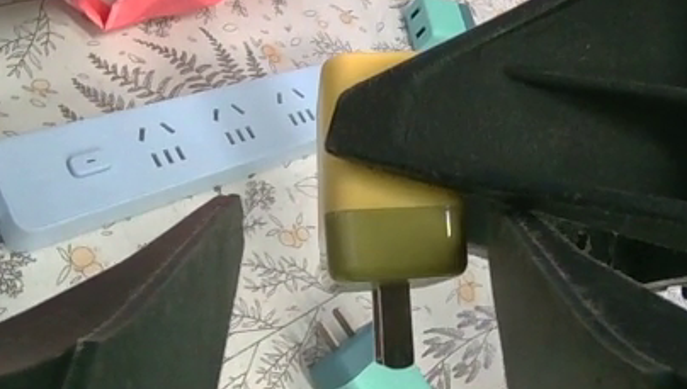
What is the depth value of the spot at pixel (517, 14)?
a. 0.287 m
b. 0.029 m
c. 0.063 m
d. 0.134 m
d

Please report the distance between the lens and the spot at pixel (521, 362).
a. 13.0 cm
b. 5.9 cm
a

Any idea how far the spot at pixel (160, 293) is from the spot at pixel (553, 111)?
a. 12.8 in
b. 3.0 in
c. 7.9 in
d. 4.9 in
b

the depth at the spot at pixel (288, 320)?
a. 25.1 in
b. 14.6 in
b

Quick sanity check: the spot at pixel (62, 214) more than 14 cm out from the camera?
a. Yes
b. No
a

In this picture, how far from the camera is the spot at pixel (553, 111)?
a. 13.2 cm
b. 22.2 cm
a

